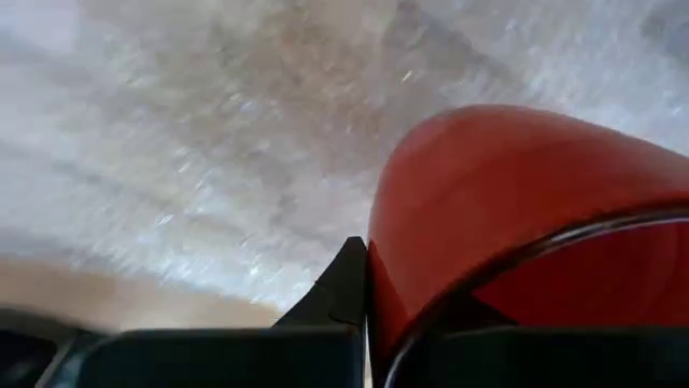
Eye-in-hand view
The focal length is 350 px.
Checking the mug @ [506, 205] against the surface at [221, 212], the one with less depth is the mug @ [506, 205].
The z-distance from the camera to the surface at [453, 101] is 6.6 inches.
Of the surface at [618, 45] and the surface at [250, 43], the one sitting further away is the surface at [618, 45].
From the viewpoint of this photo, the surface at [108, 324] is 7.7 inches away.
The scene depth at the surface at [434, 29] is 5.9 inches.
